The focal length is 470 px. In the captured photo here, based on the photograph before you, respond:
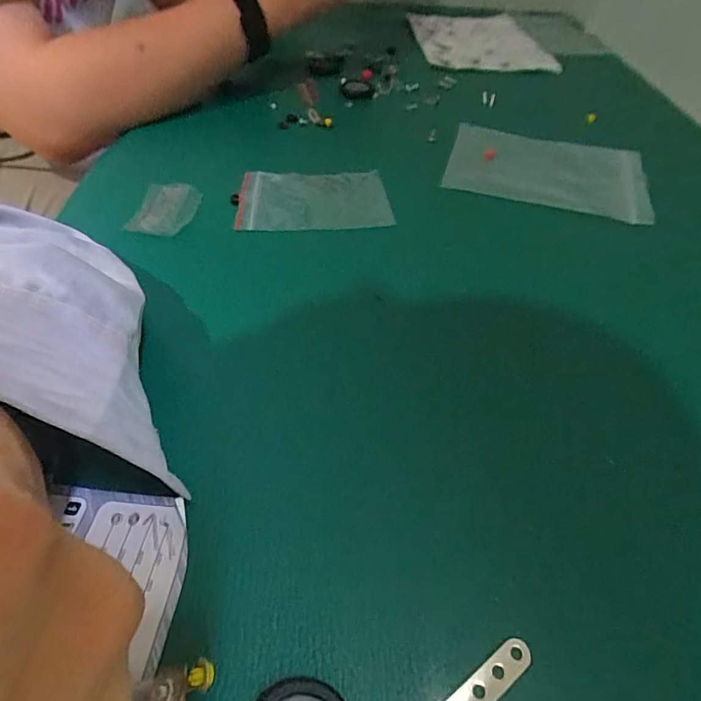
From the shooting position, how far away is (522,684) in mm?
167

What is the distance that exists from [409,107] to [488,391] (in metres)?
0.328

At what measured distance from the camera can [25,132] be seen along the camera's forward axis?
39.7 cm

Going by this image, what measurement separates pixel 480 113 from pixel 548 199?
20.2 cm

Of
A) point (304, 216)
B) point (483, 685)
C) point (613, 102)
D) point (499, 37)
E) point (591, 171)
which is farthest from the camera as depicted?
point (499, 37)

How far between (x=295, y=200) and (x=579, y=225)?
8.69 inches

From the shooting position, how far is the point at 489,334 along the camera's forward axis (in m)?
0.317

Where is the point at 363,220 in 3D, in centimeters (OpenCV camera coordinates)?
(0.9, -9.7, 34.7)

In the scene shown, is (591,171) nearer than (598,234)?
No

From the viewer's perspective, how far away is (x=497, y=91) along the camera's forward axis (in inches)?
20.99

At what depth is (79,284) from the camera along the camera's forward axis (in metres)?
0.192

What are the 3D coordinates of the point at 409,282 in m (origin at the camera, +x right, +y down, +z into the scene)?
(0.039, -0.045, 0.309)

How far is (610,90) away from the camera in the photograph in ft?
1.677

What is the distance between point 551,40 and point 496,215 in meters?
0.569

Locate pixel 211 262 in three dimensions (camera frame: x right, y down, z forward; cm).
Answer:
(-9.4, -5.9, 31.4)

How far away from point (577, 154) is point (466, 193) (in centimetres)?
13.2

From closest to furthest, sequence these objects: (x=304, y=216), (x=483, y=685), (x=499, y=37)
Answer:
1. (x=483, y=685)
2. (x=304, y=216)
3. (x=499, y=37)

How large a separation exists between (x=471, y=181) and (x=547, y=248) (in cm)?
9.4

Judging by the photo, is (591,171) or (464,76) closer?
(591,171)

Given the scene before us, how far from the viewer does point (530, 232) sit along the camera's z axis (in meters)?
0.352

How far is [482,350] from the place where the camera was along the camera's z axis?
31.9 centimetres

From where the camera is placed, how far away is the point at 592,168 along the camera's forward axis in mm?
416

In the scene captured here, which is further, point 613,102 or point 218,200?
point 613,102
